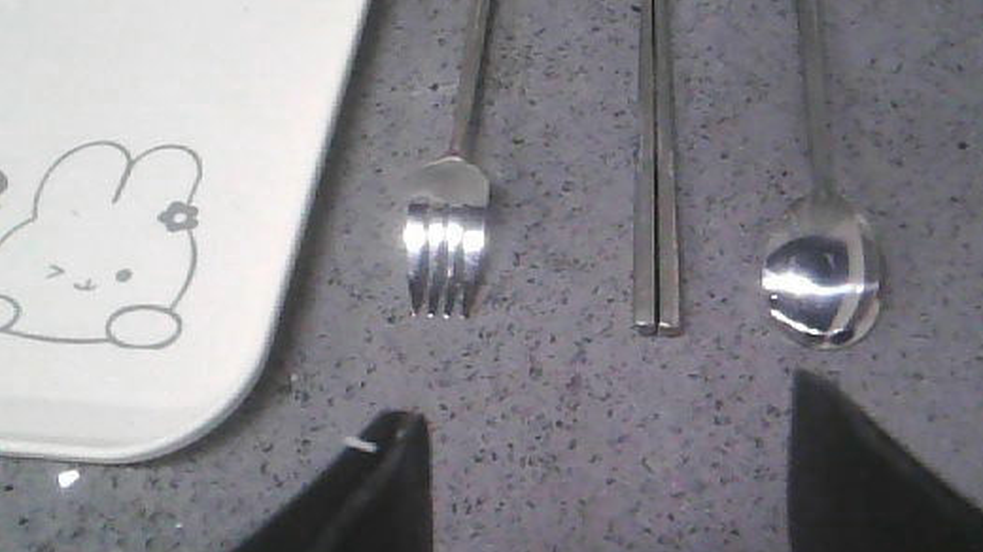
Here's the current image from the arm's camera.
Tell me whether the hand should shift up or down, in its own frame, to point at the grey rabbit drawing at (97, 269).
Go down.
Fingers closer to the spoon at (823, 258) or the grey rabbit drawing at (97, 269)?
The spoon is the closer one.
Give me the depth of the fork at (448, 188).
Maybe 29.8 cm.
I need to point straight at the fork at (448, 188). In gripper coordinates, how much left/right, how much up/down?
You'd move 5.2 cm to the left and 2.5 cm down.
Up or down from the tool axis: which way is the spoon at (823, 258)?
Move the gripper down.
